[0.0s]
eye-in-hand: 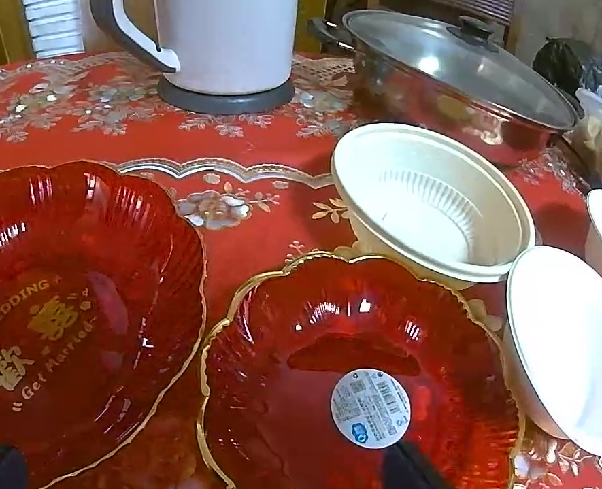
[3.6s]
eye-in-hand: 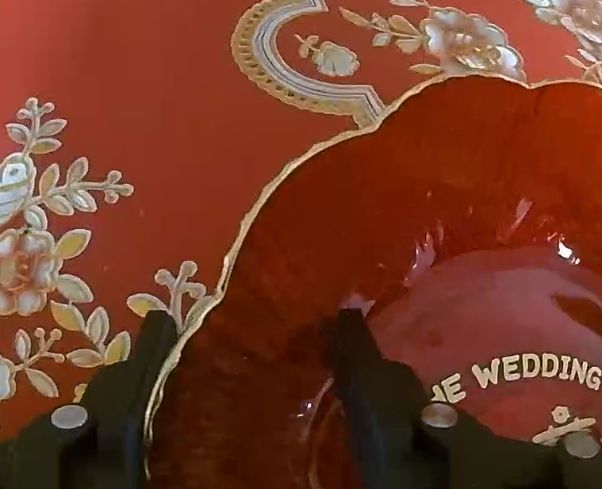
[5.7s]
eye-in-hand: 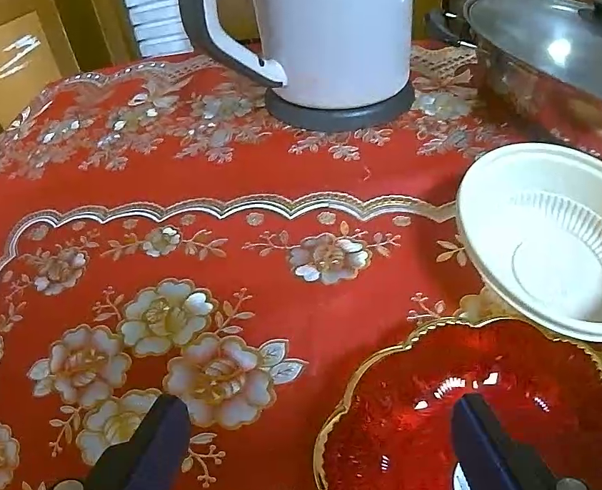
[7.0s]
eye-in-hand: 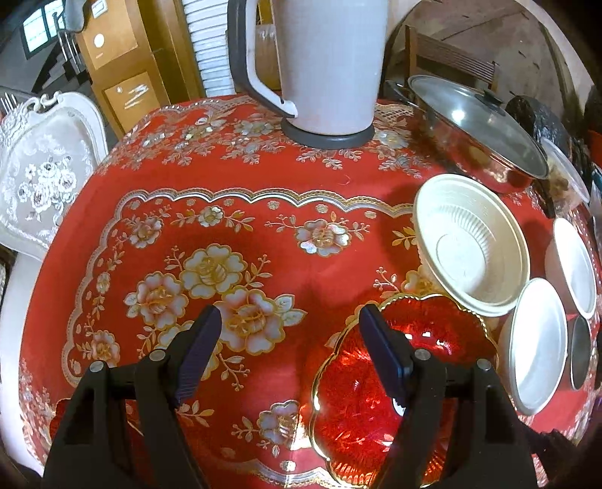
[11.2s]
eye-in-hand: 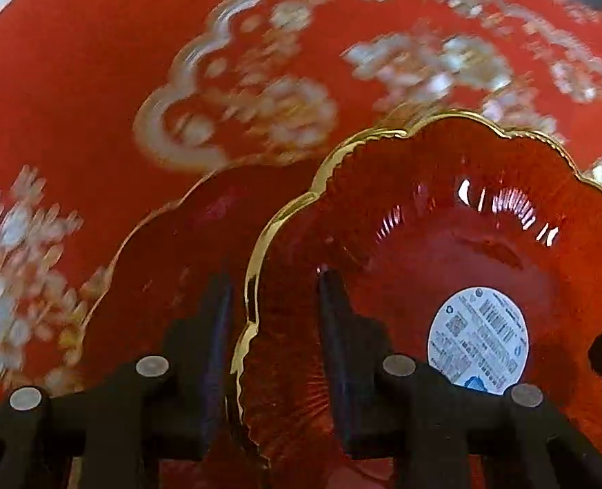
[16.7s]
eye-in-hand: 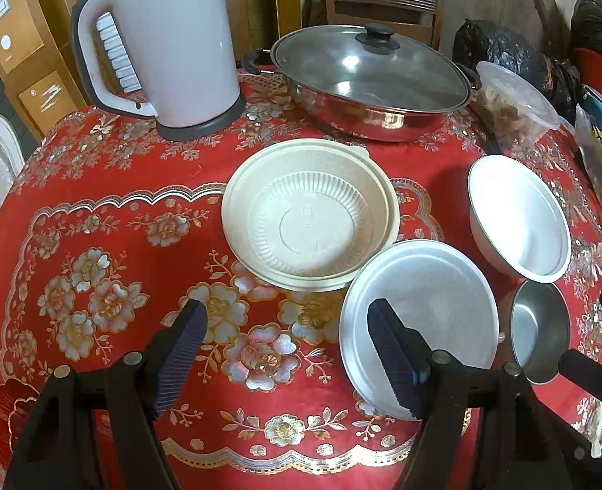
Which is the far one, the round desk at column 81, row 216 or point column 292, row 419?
round desk at column 81, row 216
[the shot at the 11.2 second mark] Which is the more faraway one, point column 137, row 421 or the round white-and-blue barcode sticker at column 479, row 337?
round white-and-blue barcode sticker at column 479, row 337
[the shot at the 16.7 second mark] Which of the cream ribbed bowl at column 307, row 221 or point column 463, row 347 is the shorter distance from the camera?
point column 463, row 347
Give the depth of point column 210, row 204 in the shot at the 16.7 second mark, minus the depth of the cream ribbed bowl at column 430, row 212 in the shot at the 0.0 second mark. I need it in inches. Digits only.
-1.9
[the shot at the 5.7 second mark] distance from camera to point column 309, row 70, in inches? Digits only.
13.3
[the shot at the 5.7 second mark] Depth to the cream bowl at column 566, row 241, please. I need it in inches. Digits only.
10.5
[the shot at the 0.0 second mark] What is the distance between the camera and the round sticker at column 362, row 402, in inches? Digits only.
7.9
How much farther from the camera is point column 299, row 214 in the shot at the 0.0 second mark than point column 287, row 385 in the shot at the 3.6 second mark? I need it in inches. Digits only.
6.8
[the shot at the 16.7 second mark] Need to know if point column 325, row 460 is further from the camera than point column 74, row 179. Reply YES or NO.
NO
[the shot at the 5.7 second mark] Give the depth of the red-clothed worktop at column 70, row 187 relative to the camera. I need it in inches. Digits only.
14.5
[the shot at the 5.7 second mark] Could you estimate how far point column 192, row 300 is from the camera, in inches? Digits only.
10.6
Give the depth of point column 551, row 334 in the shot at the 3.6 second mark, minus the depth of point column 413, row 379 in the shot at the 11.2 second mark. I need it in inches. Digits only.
2.6
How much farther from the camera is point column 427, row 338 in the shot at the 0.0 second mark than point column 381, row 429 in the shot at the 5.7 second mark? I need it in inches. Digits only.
1.3
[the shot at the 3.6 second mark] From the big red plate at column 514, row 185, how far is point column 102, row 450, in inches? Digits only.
5.1
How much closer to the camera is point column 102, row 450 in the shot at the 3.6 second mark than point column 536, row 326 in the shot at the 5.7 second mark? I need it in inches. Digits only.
4.8
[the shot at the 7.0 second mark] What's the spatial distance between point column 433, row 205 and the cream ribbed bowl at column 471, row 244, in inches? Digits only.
2.7
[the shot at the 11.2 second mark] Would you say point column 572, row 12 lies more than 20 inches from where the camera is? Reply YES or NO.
NO
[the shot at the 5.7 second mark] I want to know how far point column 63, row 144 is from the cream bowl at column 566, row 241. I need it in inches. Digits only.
19.0
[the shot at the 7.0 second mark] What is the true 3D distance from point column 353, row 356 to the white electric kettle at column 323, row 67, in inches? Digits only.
10.9
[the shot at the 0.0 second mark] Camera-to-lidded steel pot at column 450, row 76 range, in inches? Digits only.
18.6
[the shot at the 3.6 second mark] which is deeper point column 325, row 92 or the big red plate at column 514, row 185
point column 325, row 92
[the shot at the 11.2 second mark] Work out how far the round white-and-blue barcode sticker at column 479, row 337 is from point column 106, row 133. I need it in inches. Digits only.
8.9
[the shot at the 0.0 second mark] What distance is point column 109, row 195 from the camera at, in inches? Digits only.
8.6
